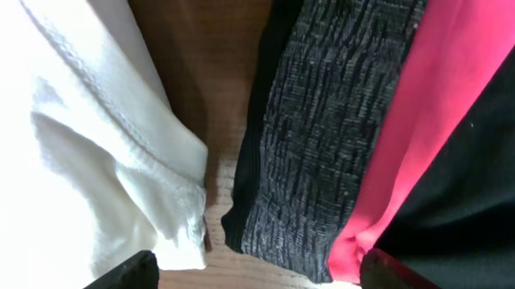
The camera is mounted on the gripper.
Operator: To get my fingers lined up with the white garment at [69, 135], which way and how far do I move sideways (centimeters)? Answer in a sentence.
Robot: To be in line with the white garment at [69, 135], the fingertips should slide 5.2 centimeters left.
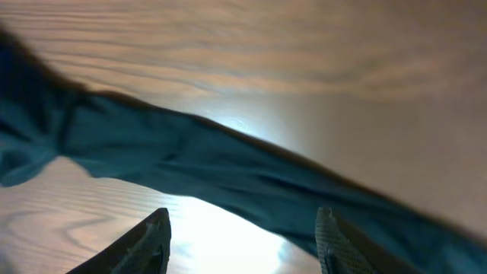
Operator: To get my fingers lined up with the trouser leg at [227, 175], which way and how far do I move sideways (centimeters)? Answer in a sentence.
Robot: To be in line with the trouser leg at [227, 175], the fingertips should slide 1.8 centimeters left.
